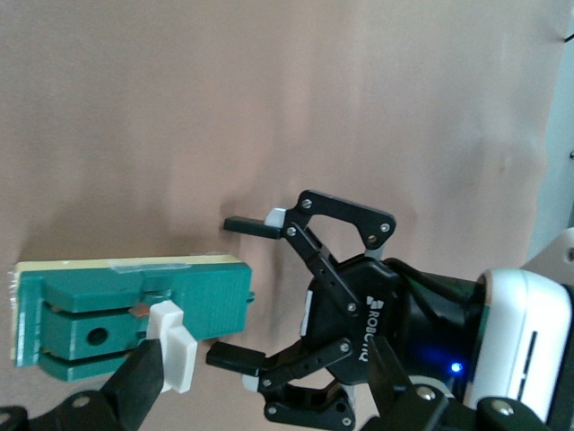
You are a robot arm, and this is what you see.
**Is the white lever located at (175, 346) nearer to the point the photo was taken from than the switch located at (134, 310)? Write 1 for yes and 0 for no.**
1

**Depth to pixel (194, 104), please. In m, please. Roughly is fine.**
Around 0.21 m.

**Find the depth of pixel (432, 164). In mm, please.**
Around 375 mm.

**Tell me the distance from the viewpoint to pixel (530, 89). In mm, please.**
Around 485 mm.

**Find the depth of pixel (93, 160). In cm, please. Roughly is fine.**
Around 18 cm.

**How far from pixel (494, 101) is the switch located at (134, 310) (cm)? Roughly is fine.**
Around 46 cm.

